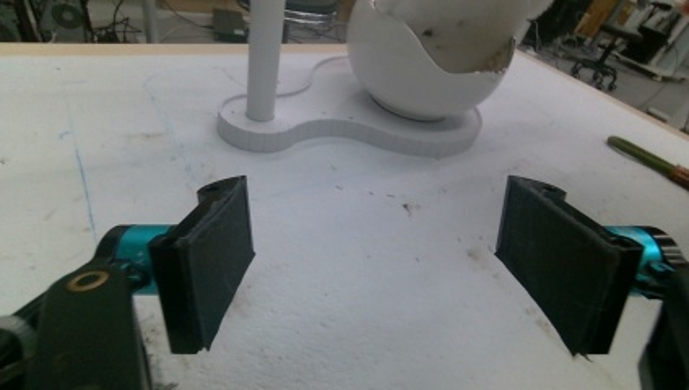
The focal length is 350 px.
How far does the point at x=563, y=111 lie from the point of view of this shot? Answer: 0.451 metres
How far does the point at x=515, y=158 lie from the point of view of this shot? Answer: 0.324 metres
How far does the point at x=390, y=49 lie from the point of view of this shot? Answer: 0.254 metres
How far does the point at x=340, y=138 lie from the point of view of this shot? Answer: 0.283 metres
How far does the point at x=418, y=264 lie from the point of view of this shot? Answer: 0.203 metres
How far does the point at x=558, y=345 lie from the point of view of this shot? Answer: 0.182 metres
